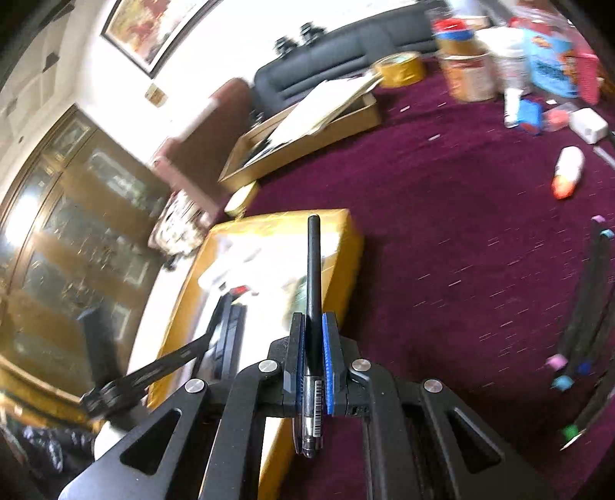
Prompt: Find the distance between the open cardboard box @ [308, 142] and the slim black pen @ [313, 277]. In centimetres, please. Format: JSON
Response: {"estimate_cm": 28.8}

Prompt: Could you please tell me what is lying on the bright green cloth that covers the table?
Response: The cloth is dark purple, not green.

Prompt: In this image, which is closer: the point at [132, 251] or the open cardboard box @ [308, 142]? Format: JSON
Response: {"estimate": "open cardboard box @ [308, 142]"}

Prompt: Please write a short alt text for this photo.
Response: A black gripper holds a slim black pen upright in a tilted view of a cluttered room.

Prompt: the depth at the point at [339, 83] (centimetres)? Format: JSON
Response: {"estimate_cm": 39.7}

Prompt: In terms of depth, which comes first from the camera: the point at [174, 262] or the slim black pen @ [313, 277]? Format: JSON
Response: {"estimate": "slim black pen @ [313, 277]"}

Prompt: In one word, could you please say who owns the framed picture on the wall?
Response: Unknown

